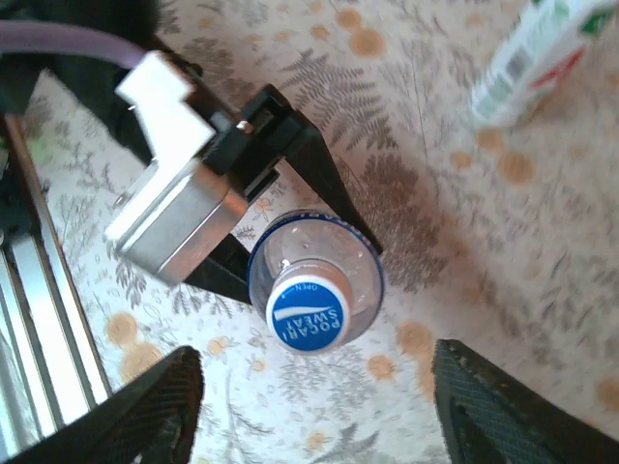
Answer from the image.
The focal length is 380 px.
> How far should you strafe to line up with the blue cap seen at (308, 314)? Roughly is fine.
3 millimetres left
> How much does the wrist need to advance for the fingertips to be even with the blue cap seen at (308, 314)?
(A) 30 millimetres (B) 45 millimetres
(A)
